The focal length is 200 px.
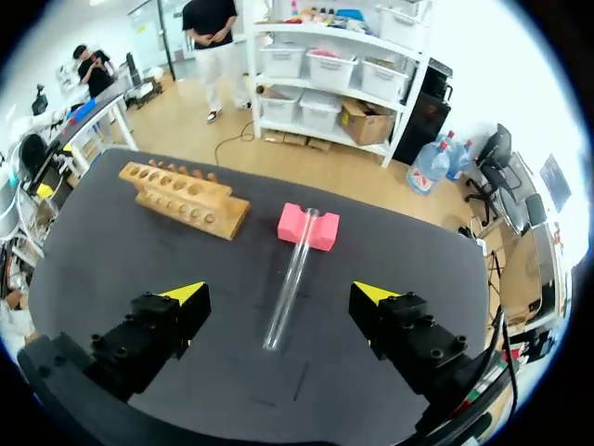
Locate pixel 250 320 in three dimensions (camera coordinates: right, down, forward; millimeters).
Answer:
(-46, 136, 228)

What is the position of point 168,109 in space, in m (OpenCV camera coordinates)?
(-1.701, -1.563, 2.179)

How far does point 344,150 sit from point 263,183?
4.706ft

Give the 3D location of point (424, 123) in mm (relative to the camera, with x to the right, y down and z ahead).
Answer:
(1100, -734, 1125)

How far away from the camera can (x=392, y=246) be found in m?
0.29

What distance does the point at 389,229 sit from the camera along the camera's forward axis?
11.97 inches

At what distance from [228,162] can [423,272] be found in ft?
5.01

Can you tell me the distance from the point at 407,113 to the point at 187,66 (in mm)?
4774

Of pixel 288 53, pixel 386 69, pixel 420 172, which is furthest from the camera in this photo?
pixel 420 172

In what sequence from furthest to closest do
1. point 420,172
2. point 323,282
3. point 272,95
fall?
point 272,95 > point 420,172 > point 323,282

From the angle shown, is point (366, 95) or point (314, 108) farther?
point (314, 108)

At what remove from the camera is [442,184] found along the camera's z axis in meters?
1.42

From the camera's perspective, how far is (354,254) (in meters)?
0.28

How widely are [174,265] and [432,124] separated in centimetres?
176.7

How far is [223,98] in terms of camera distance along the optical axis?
219.1 cm

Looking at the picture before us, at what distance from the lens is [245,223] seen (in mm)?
307

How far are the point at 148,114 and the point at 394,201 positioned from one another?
339.9cm

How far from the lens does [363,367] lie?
7.41 inches

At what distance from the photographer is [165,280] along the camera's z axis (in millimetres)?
249

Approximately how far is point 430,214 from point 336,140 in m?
0.96

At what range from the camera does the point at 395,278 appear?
258 mm

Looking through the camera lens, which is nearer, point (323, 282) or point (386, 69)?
point (323, 282)

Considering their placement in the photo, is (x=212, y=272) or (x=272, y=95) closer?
(x=212, y=272)
